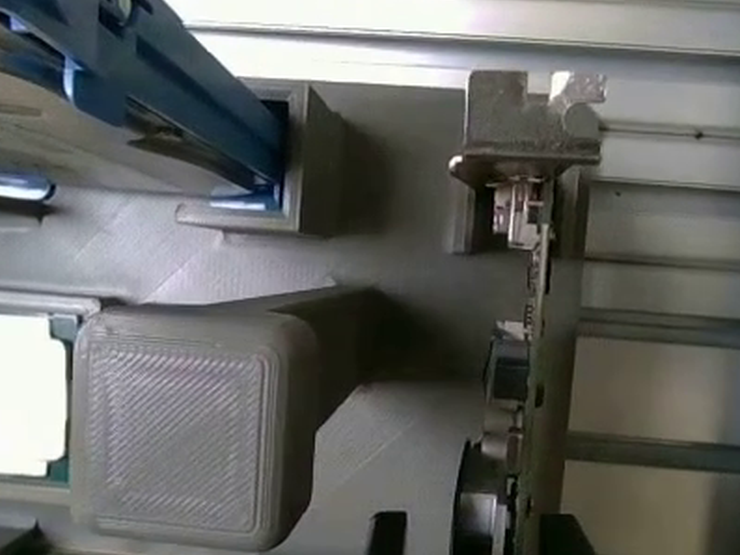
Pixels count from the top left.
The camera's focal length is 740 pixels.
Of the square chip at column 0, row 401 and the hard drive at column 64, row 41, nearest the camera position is the hard drive.
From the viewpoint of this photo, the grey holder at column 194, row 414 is 8.6cm away.
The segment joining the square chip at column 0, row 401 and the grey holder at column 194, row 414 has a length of 16.7cm.
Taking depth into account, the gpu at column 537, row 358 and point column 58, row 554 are 17.2cm apart.
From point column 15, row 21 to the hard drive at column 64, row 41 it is 0.7cm.
